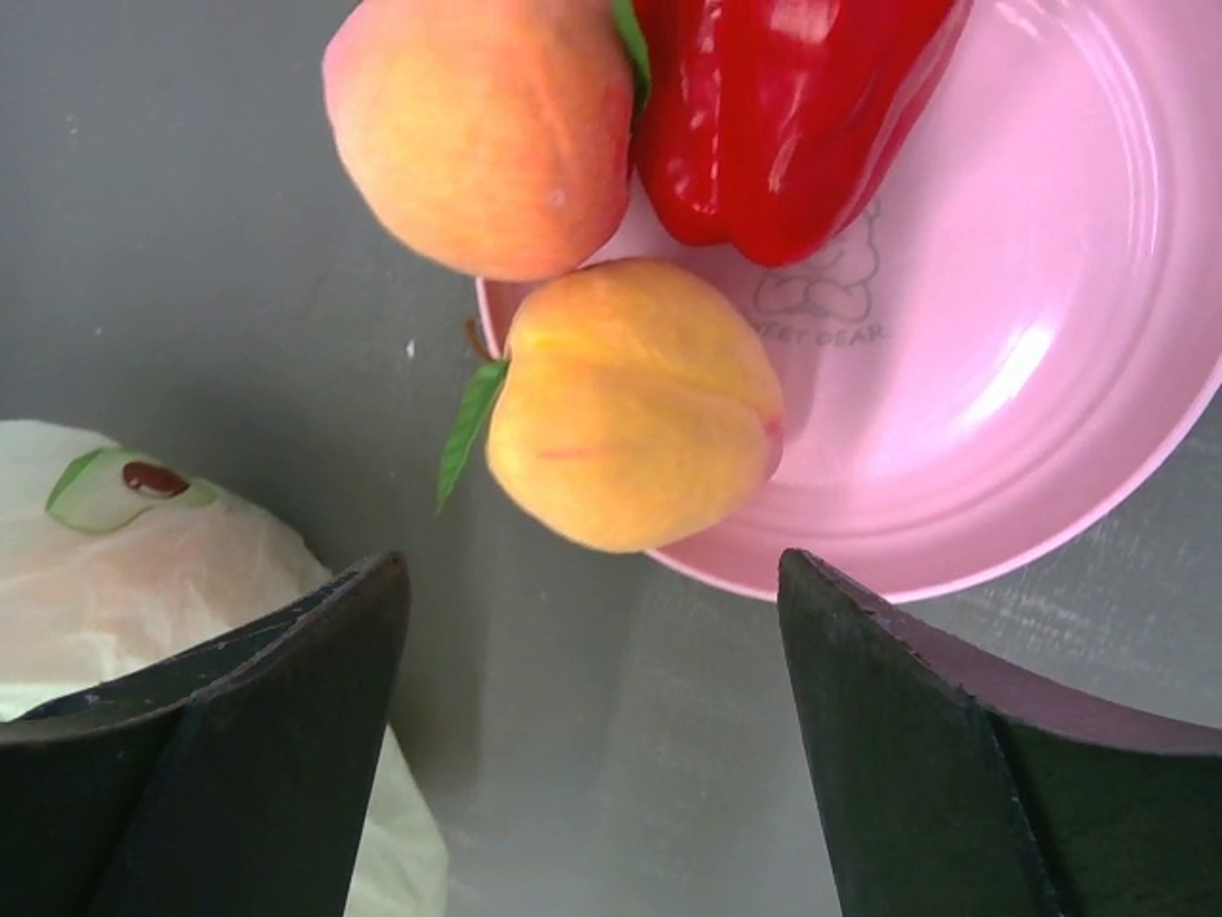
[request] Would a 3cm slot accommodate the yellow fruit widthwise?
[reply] Nope.
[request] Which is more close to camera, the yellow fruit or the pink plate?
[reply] The yellow fruit is nearer.
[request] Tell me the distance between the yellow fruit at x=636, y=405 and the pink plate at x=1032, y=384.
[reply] Looks like 11.6cm.
